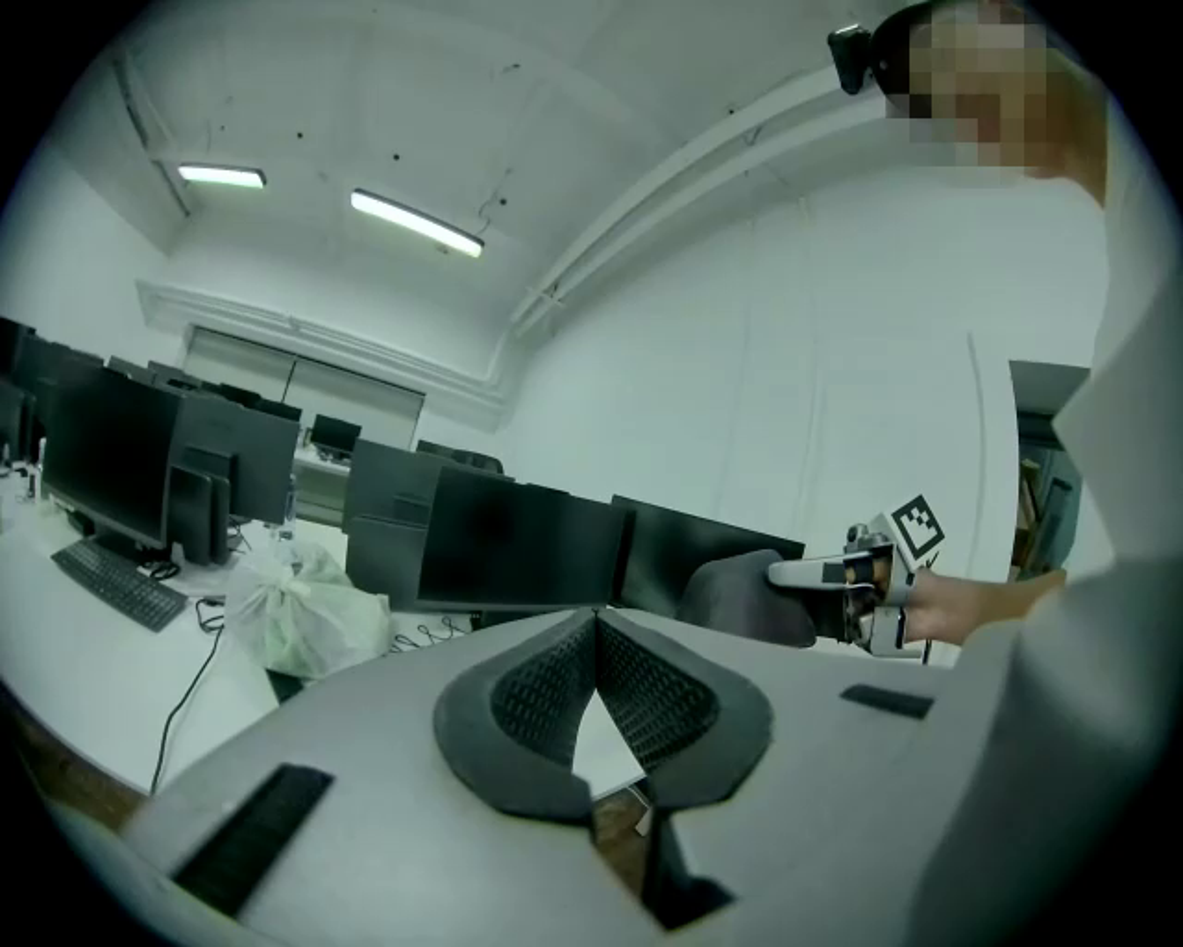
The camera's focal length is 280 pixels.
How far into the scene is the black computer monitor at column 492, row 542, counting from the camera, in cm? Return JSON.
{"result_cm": 62.5}
